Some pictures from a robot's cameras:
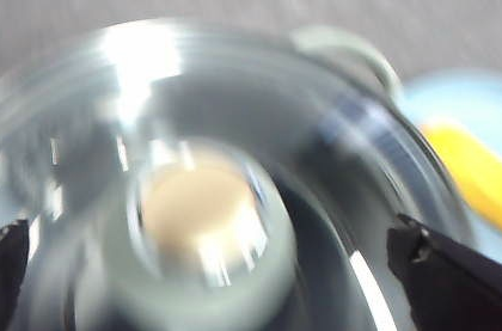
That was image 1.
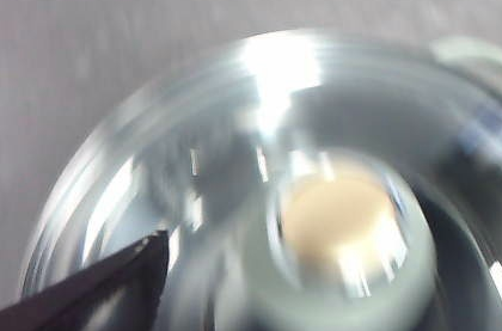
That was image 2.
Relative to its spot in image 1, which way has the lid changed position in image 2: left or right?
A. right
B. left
A
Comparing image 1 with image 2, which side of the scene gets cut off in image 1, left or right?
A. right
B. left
B
